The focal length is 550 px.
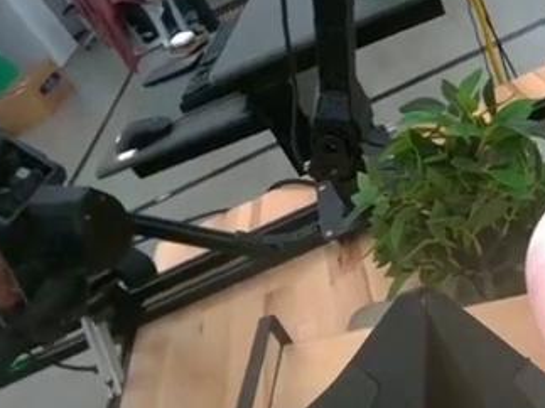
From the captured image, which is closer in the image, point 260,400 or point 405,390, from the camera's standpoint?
point 405,390

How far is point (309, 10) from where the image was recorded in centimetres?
101.5

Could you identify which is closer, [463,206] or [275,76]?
[463,206]

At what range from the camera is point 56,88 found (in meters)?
6.173

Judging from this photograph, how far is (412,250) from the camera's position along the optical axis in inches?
17.97

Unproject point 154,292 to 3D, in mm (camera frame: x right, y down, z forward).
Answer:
(-163, 127, 819)

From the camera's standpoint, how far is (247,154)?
304.8 cm

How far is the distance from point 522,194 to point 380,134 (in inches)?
10.82

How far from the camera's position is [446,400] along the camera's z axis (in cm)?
7.6

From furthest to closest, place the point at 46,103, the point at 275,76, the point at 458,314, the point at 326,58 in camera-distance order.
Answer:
1. the point at 46,103
2. the point at 275,76
3. the point at 326,58
4. the point at 458,314

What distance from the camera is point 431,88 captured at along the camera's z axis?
2.686m

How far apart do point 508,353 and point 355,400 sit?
0.026 m

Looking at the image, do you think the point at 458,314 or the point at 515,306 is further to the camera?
the point at 515,306

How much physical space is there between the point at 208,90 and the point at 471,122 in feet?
2.583

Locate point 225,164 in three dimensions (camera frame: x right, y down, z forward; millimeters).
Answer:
(-241, -214, 3093)

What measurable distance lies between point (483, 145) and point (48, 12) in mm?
6974

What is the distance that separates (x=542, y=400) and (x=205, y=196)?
2.890 m

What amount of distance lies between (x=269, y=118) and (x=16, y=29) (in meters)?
6.078

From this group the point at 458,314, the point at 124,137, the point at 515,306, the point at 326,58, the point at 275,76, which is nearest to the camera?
the point at 458,314

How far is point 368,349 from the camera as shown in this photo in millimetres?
77

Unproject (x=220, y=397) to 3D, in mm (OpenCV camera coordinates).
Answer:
(-55, 213, 616)

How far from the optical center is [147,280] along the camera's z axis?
0.840m

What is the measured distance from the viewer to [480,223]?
16.46 inches
